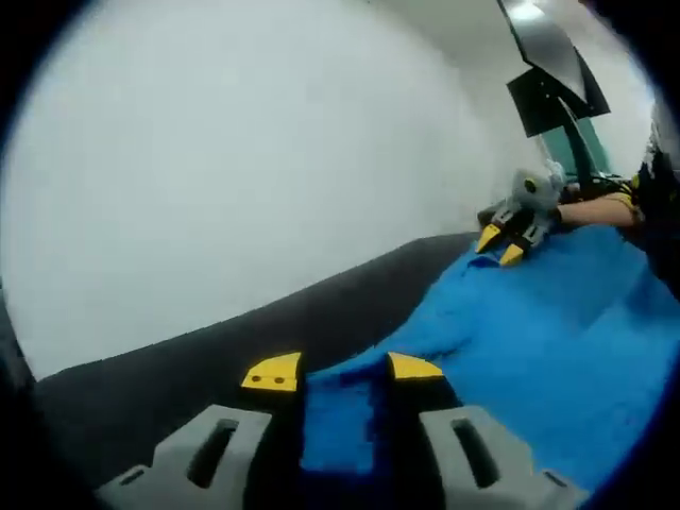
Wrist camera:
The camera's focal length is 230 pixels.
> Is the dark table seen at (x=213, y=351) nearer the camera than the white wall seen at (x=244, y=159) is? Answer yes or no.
yes
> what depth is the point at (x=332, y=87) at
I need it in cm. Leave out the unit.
52.4
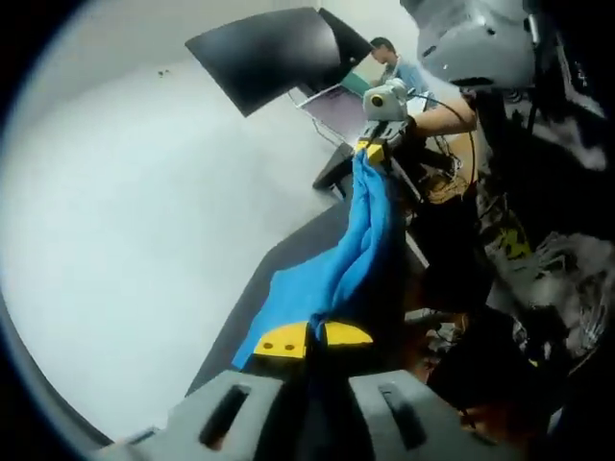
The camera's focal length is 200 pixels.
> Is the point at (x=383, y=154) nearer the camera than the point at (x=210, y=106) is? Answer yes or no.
yes
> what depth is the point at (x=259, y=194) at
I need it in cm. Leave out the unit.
110.9
